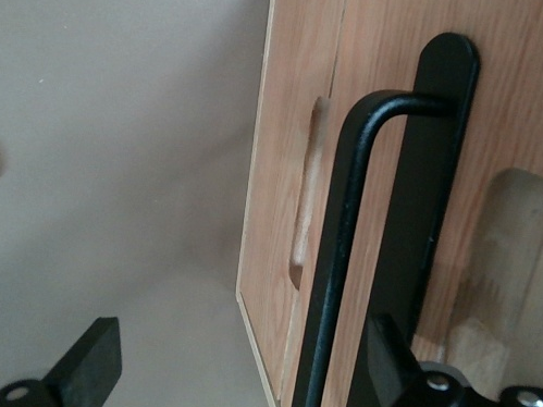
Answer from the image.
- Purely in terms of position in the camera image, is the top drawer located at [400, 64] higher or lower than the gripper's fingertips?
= higher
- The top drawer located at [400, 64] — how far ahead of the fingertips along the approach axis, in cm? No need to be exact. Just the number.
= 2
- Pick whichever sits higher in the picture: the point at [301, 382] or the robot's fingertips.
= the robot's fingertips
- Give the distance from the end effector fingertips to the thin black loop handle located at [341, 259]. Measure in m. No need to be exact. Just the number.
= 0.05
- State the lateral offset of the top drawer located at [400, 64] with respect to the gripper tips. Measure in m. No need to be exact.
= right by 0.06
